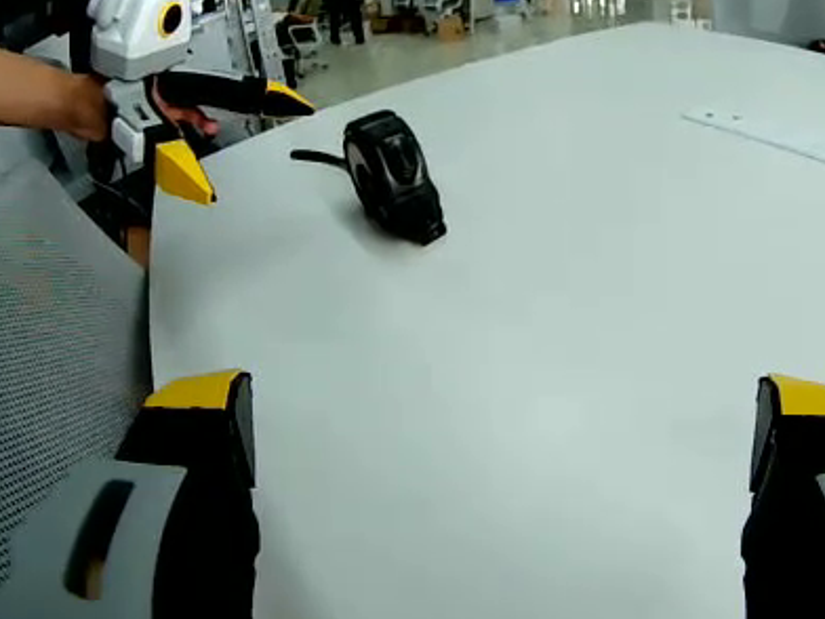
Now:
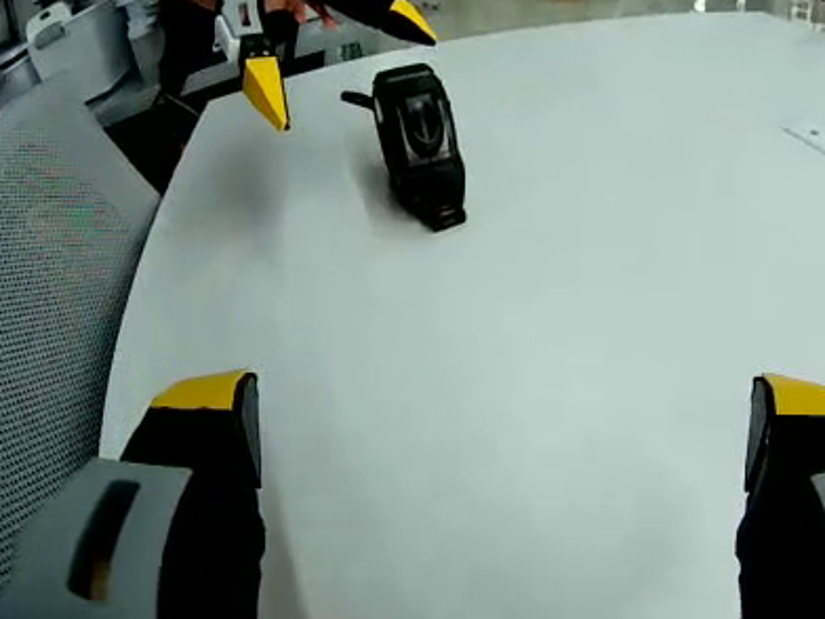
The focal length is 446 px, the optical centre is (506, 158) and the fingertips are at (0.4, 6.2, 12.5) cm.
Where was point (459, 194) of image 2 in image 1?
[437, 211]
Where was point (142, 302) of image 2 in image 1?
[159, 360]
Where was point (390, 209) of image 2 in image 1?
[375, 235]
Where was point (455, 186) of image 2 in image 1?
[433, 204]
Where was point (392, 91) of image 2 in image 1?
[367, 136]
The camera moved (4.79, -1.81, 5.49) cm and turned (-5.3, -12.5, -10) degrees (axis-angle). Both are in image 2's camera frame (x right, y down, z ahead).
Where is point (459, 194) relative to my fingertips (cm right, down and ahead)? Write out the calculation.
In image 1: (437, 211)
Lens distortion: small
Corrected for the turn = (437, 211) rotated by (5.3, 12.5, 10) degrees = (530, 165)
Disparity in x = 530 - 459 = 71 px
Pixels from centre = 530 - 506 = 24 px
Depth = (focal length × move right - pixels from centre × move ahead) / disparity = (446 × 4.79 - 24 × 5.49) / 71 = (2136.34 - 131.76) / 71 = 2004.58 / 71 = 28.2 cm
Right of the camera = (x - centre x) × depth / focal length = (459 - 506) × 28.2 / 446 = -3.0 cm
Down from the camera = (y - centre y) × depth / focal length = (194 - 158) × 28.2 / 446 = 2.3 cm
Offset = (right, down, depth) - fingertips = (-3.0, 2.3, 28.2) - (0.4, 6.2, 12.5) = (-3.4, -3.9, 15.7) cm
If I closed now, would that point be between the fingertips? no
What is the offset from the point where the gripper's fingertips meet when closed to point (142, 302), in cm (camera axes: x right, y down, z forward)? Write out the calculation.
In image 1: (159, 360)
Lens distortion: too large to triangulate
Estimated depth ≈ 21.5 cm
Right of the camera ≈ -24.6 cm
Down from the camera ≈ 9.7 cm
Offset = (right, down, depth) - fingertips = (-24.6, 9.7, 21.5) - (0.4, 6.2, 12.5) = (-25.0, 3.5, 9.0) cm
If I closed now, would that point be between the fingertips? no
